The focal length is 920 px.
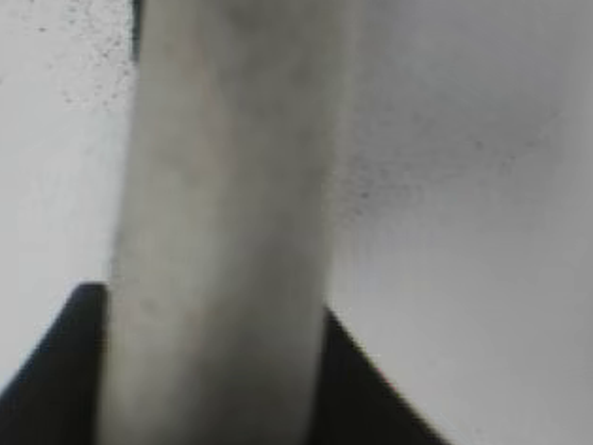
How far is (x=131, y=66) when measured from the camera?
20.9 centimetres

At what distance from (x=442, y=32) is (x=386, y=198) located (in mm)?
43

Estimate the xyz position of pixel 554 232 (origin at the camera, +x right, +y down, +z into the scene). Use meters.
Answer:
(0.064, 0.002, 0.240)

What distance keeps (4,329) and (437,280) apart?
0.113 meters

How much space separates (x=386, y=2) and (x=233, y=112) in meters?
0.129

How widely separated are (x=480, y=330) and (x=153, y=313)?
0.177 m

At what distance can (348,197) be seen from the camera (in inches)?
9.04

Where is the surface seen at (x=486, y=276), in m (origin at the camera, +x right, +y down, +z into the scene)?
(0.048, 0.013, 0.244)

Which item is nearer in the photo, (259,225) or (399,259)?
(259,225)

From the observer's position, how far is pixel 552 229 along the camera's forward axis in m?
0.239

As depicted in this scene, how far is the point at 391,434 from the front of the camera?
0.287 feet

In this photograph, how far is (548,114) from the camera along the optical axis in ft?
0.734

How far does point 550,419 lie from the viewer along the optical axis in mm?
269

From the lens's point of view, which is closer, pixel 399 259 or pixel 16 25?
pixel 16 25

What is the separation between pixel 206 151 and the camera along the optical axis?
8.6 cm

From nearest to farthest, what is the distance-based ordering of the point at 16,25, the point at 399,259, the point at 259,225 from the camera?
the point at 259,225, the point at 16,25, the point at 399,259

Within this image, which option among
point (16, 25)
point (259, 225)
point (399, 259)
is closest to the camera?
point (259, 225)

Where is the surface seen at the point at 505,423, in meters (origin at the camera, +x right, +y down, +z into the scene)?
(0.057, 0.055, 0.269)

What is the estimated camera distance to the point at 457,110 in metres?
0.221

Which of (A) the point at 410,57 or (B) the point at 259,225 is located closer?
(B) the point at 259,225

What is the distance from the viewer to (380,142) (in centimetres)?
22.3

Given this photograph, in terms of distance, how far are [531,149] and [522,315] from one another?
4.8 cm

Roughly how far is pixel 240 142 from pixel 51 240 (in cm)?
15.3
